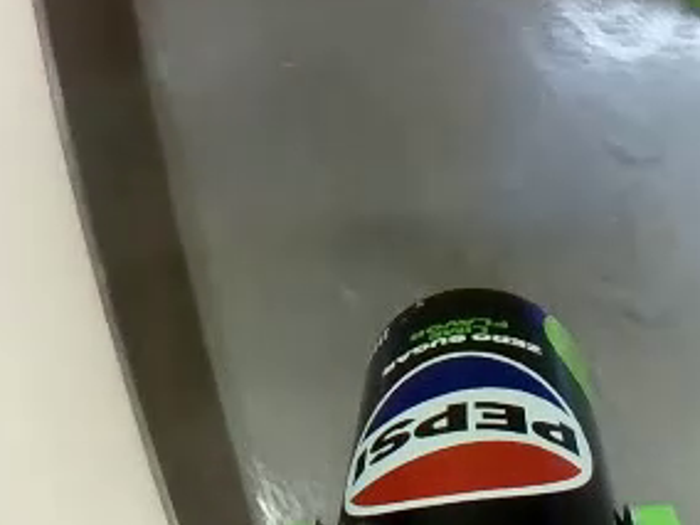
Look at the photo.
1. is the camera less than 90 mm away from the spot at (x=467, y=366)
Answer yes or no.
no
2. Please give distance of the spot at (x=191, y=200) from the spot at (x=467, y=366). (Unit: millimetres)
122 mm
3. What's the spatial distance between the spot at (x=353, y=341) and the spot at (x=614, y=269), in millimetres?
81 mm
